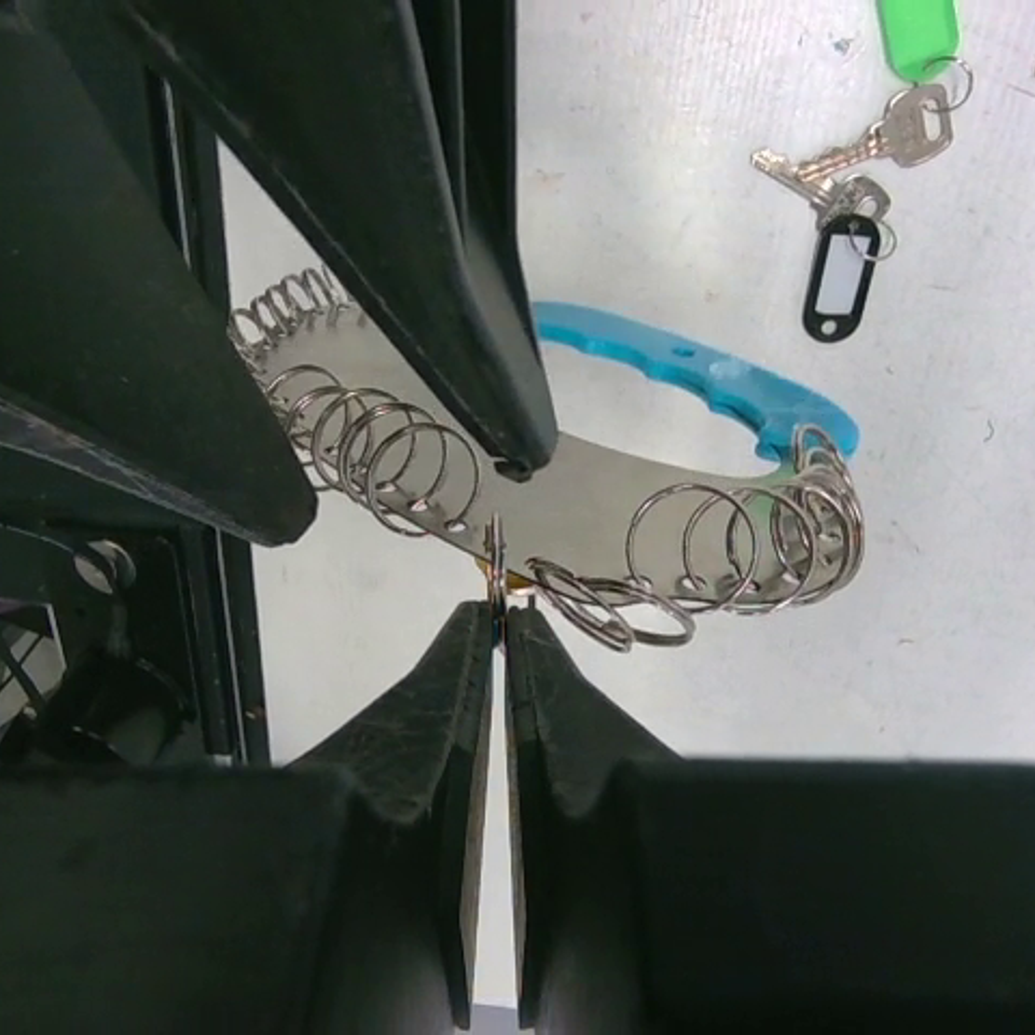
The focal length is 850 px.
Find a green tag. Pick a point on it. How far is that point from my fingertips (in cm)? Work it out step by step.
Where the fingertips would meet: at (498, 621), depth ≈ 14.9 cm
Green tag: at (915, 52), depth ≈ 28.1 cm
Forward = object depth - fingertip depth = 28.1 - 14.9 = 13.2 cm
Right of the fingertips ≈ 13.7 cm
Down from the fingertips ≈ -17.3 cm
Straight-line distance = √(forward² + right² + down²) = √(13.2² + 13.7² + (-17.3)²) = 25.7 cm
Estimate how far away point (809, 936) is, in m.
0.029
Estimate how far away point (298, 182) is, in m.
0.068
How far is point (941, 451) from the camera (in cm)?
35.2
